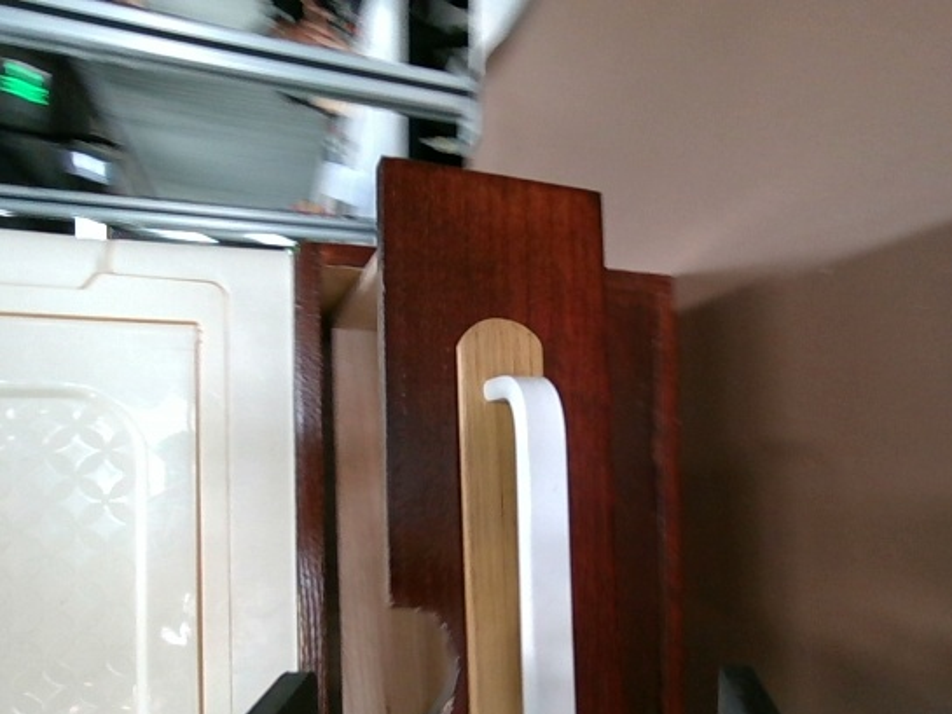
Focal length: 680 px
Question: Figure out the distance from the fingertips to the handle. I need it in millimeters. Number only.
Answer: 69

